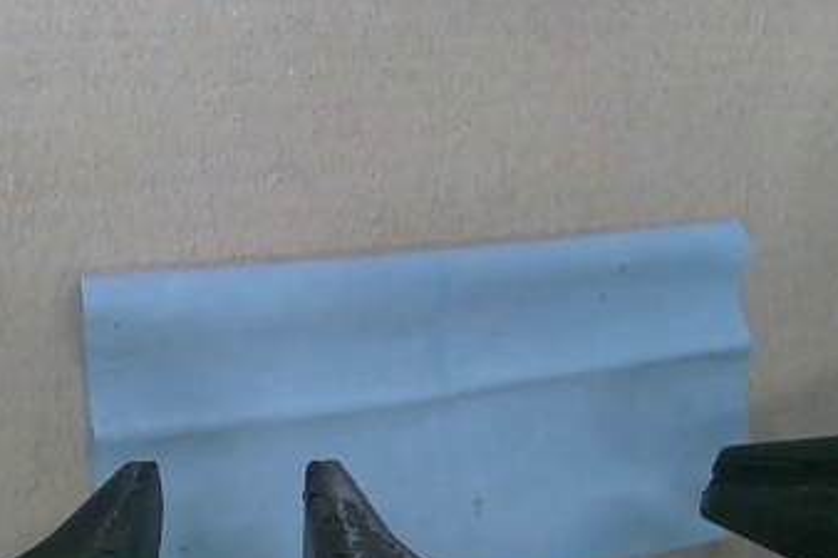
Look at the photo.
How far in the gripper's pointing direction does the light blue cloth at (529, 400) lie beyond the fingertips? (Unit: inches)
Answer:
about 1.4in
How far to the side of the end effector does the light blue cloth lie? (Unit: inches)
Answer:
right by 2.3in
